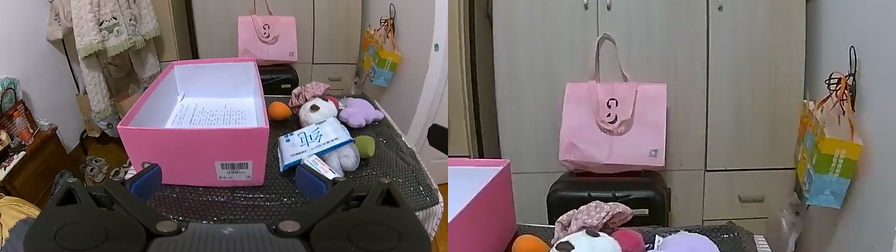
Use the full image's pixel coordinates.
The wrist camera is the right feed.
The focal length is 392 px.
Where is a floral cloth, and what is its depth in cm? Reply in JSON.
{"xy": [592, 216], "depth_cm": 46.2}
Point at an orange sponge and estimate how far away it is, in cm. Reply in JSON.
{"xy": [530, 248], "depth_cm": 46.0}
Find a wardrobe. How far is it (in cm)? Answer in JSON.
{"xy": [650, 2], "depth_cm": 113.8}
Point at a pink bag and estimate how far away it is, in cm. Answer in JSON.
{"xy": [613, 127], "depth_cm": 114.1}
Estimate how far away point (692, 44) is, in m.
1.186
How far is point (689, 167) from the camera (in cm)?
131.9
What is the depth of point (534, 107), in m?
1.232
